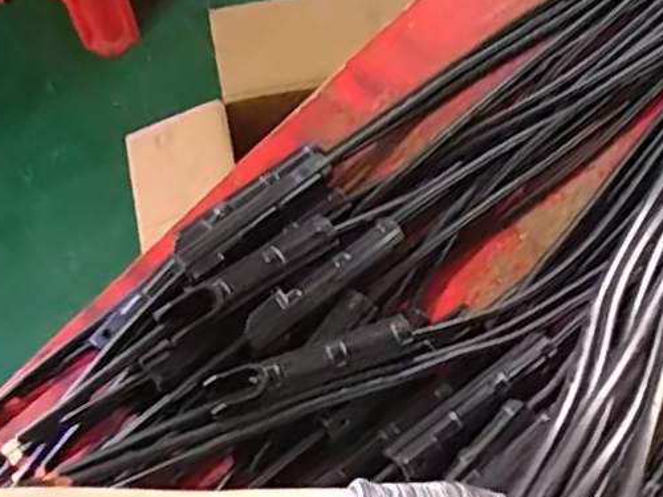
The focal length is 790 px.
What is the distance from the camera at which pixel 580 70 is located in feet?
2.403

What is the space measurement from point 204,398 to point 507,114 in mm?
368

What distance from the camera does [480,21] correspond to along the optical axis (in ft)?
2.541

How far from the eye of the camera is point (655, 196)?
638mm

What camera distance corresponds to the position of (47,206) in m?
1.684

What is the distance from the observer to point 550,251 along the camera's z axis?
2.158ft

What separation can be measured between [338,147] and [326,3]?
531 millimetres

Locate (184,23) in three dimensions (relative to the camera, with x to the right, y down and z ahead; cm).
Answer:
(-30.6, -47.1, 165.8)

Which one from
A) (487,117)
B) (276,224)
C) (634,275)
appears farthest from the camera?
(487,117)

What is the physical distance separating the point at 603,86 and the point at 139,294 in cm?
45.2

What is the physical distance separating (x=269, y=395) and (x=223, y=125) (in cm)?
69.3

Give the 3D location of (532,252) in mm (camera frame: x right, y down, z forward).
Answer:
(173, 3, 682)

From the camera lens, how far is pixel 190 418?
0.565 meters

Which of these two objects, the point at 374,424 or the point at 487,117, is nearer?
the point at 374,424

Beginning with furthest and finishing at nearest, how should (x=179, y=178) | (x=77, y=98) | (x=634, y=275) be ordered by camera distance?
(x=77, y=98), (x=179, y=178), (x=634, y=275)

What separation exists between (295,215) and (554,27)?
1.058ft

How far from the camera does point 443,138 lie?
2.316 ft

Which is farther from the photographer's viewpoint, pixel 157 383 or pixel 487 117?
pixel 487 117

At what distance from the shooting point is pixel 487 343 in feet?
1.964

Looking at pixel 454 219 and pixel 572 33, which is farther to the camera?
pixel 572 33

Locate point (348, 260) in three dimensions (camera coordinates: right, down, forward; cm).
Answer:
(1.3, 0.9, 62.6)

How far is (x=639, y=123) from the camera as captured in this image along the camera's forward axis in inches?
28.35

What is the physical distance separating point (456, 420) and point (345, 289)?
0.438 feet
